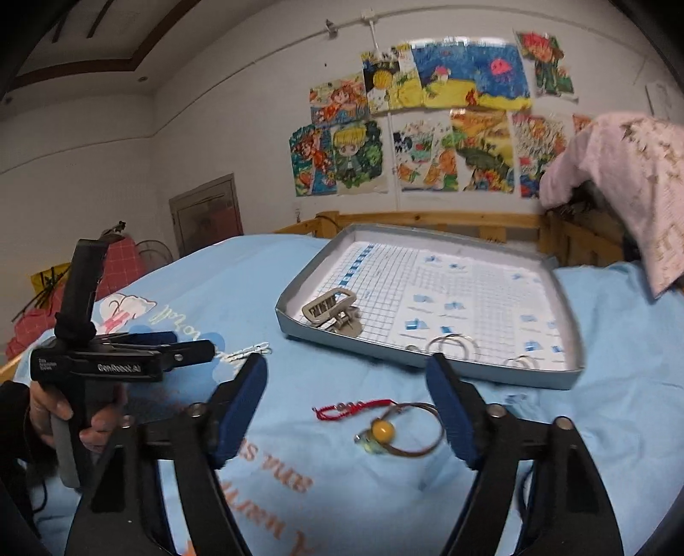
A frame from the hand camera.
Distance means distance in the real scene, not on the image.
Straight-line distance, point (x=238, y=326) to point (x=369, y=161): 104.5 centimeters.
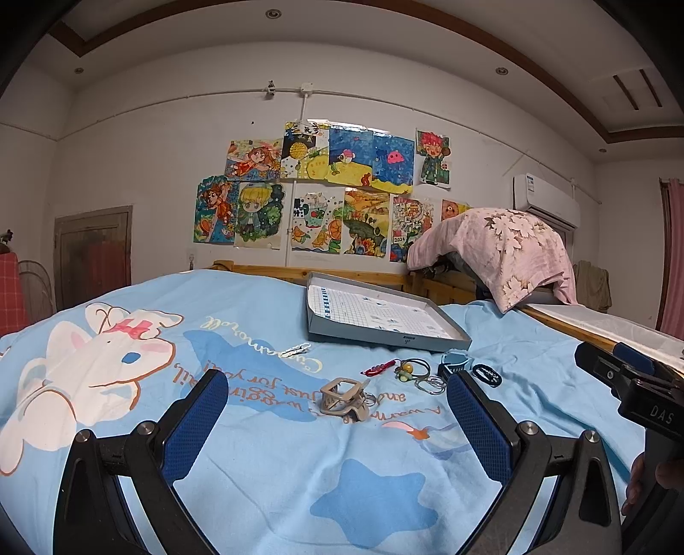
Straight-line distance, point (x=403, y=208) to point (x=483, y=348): 109.3 centimeters.
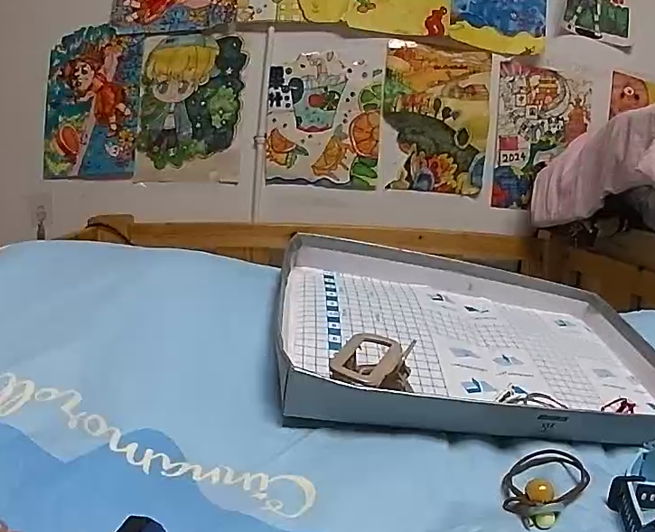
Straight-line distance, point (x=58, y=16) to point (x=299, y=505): 137.2 centimeters.
